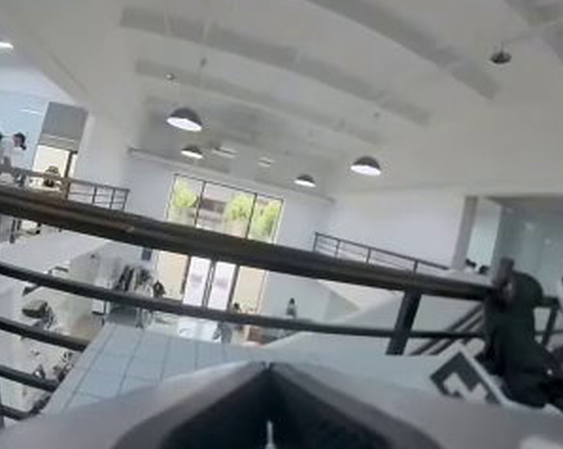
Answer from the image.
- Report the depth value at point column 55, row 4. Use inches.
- about 79.7 inches
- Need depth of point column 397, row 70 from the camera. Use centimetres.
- about 383.0 centimetres
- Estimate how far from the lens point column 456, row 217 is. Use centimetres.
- about 433.4 centimetres
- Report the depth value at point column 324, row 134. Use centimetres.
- about 626.6 centimetres
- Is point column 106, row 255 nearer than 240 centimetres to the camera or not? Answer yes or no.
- no
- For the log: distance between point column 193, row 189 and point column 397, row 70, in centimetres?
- about 466.7 centimetres
